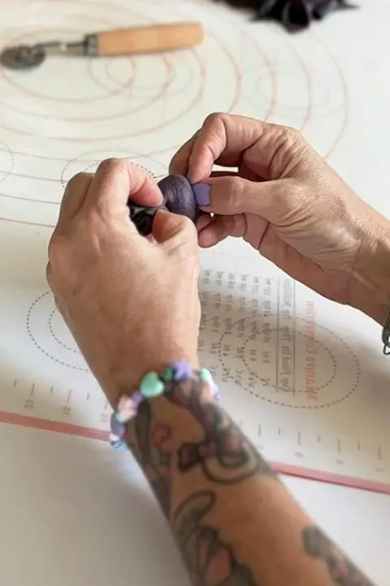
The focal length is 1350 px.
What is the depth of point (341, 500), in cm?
82.7
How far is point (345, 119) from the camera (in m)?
1.14
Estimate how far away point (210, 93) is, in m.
1.15
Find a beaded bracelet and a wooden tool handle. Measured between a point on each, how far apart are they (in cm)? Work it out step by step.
Beaded bracelet: pixel (151, 391), depth ≈ 76.4 cm
Wooden tool handle: pixel (149, 38), depth ≈ 116.9 cm
Gap across the image ≈ 27.8 cm
Depth gap = 116.9 - 76.4 = 40.5 cm
Straight-line distance = √(gap across the image² + depth gap²) = √(27.8² + 40.5²) = 49.1 cm
